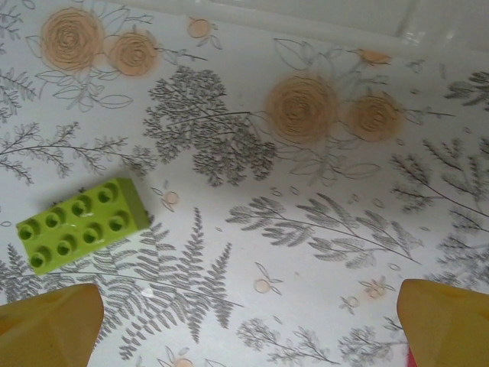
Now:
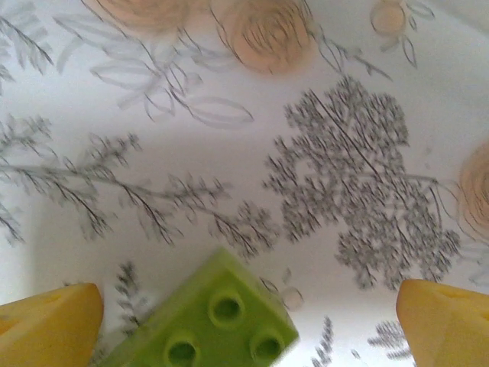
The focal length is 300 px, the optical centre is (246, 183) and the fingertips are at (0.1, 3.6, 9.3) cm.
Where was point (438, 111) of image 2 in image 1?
[241, 70]
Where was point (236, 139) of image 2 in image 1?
[125, 113]
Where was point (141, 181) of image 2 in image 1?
[82, 144]
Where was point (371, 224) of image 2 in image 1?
[212, 146]
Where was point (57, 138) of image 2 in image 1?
[42, 130]
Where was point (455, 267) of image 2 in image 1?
[277, 165]
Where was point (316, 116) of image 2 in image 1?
[167, 92]
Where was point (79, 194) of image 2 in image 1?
[54, 156]
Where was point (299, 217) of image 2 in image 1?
[167, 149]
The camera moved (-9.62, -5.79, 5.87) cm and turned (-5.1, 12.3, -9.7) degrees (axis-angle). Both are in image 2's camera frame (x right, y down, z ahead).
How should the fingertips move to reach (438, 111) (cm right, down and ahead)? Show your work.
Same point in image 1: (241, 70)
Lens distortion: small
Without the rotation = (241, 70) rotated by (5.1, -12.3, 9.7) degrees = (197, 31)
Parallax in x = 197 - 438 = -241 px
Pixels from centre = 197 - 246 = -49 px
Depth = (focal length · move right - pixels from centre · move ahead) / parallax = (300 · (-9.62) - (-49) · 5.87) / (-241) = (-2886 - (-287.63)) / (-241) = -2598.37 / (-241) = 10.8 cm
Right of the camera = (x - centre x) · depth / focal length = (438 - 246) · 10.8 / 300 = 6.9 cm
Down from the camera = (y - centre y) · depth / focal length = (111 - 183) · 10.8 / 300 = -2.6 cm
From the fingertips = (right, down, depth) - fingertips = (6.9, -2.6, 10.8) - (0.1, 3.6, 9.3) = (6.8, -6.2, 1.5) cm
If I closed now, would that point be between the fingertips? no
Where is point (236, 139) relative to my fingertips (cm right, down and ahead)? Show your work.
Same point in image 1: (125, 113)
Lens distortion: small
Without the rotation = (125, 113) rotated by (5.1, -12.3, 9.7) degrees = (56, 45)
Parallax in x = 56 - 236 = -180 px
Pixels from centre = 56 - 246 = -190 px
Depth = (focal length · move right - pixels from centre · move ahead) / parallax = (300 · (-9.62) - (-190) · 5.87) / (-180) = (-2886 - (-1115.3)) / (-180) = -1770.7 / (-180) = 9.8 cm
Right of the camera = (x - centre x) · depth / focal length = (236 - 246) · 9.8 / 300 = -0.3 cm
Down from the camera = (y - centre y) · depth / focal length = (139 - 183) · 9.8 / 300 = -1.4 cm
From the fingertips = (right, down, depth) - fingertips = (-0.3, -1.4, 9.8) - (0.1, 3.6, 9.3) = (-0.4, -5.0, 0.5) cm
If I closed now, would that point be between the fingertips? no
